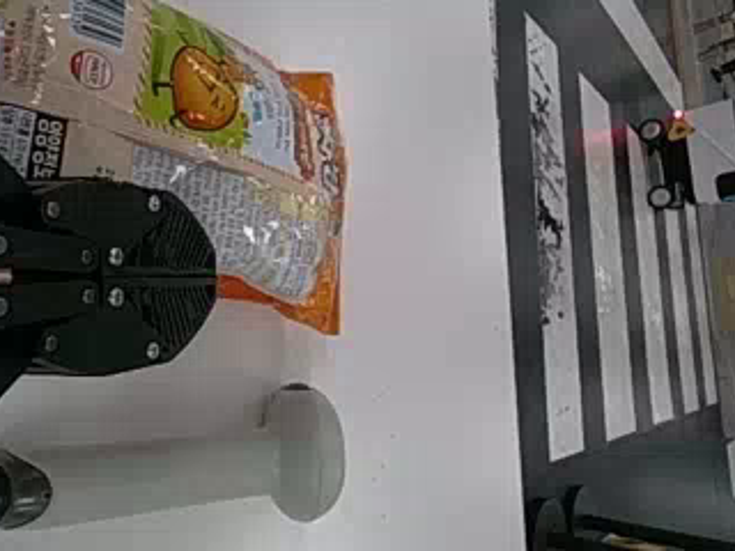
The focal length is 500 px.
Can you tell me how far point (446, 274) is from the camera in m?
0.464

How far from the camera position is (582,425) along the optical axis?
2.529 metres

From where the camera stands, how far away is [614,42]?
12.551 feet

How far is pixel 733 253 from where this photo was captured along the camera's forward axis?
21.759 ft

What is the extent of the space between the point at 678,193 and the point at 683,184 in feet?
0.252

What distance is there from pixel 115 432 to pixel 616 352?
129.18 inches

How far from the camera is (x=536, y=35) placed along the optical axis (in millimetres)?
2673

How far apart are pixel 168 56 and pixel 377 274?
0.738 feet

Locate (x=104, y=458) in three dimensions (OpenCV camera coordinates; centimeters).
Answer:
(-10.7, 7.5, 20.3)

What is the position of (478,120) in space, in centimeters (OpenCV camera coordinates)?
(12.2, -17.0, 54.5)

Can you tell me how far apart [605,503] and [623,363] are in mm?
883

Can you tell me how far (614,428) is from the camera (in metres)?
2.878

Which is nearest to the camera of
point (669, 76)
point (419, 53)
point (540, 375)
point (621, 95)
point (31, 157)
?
point (31, 157)

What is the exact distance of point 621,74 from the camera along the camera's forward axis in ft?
12.696

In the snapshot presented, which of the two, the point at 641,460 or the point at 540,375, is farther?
the point at 641,460

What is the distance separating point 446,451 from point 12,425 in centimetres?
32.5

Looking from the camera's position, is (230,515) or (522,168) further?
(522,168)

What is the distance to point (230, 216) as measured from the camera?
0.233 metres

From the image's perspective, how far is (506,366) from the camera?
525mm

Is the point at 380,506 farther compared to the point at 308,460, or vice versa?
the point at 380,506

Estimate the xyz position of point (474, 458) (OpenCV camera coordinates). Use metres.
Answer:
(0.100, 0.170, 0.464)

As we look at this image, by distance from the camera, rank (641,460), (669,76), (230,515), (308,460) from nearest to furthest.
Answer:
1. (308,460)
2. (230,515)
3. (641,460)
4. (669,76)

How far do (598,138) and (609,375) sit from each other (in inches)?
60.02
